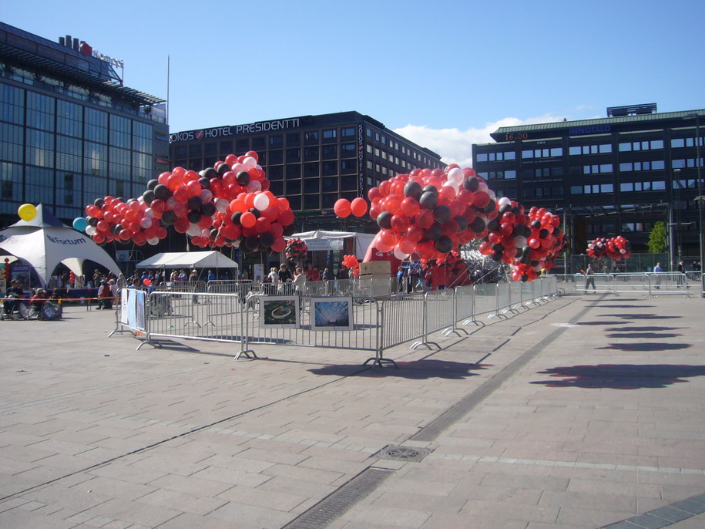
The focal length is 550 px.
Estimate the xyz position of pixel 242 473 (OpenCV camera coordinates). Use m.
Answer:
(-0.95, 1.80, 4.74)

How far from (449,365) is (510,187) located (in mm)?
69702

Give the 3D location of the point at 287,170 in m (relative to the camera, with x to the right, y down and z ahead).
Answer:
(-9.12, -13.21, 76.82)

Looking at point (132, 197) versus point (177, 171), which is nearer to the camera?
point (177, 171)

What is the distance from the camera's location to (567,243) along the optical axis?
38.5 m

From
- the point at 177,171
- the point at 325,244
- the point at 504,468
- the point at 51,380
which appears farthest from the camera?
the point at 325,244

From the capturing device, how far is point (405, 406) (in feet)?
23.2

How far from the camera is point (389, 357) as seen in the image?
35.5 feet

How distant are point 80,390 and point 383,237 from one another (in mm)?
5448

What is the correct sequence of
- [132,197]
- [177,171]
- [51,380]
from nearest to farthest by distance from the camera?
1. [51,380]
2. [177,171]
3. [132,197]

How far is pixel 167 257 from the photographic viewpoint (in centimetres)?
3202

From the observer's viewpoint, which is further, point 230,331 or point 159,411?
point 230,331

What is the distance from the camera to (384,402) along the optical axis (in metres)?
7.25

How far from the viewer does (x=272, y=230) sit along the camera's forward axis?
1303 centimetres

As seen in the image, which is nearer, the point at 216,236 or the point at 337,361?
the point at 337,361

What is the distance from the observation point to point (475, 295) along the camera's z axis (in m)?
15.7

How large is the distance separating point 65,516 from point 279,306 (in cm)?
646

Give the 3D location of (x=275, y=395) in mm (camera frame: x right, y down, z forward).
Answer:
(-1084, 1836, 7724)

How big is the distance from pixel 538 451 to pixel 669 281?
2963cm

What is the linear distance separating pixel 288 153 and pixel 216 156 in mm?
10989

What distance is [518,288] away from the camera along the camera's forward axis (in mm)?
20423

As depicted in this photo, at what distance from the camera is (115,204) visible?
18.4 meters

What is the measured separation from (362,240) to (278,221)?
22.0 meters
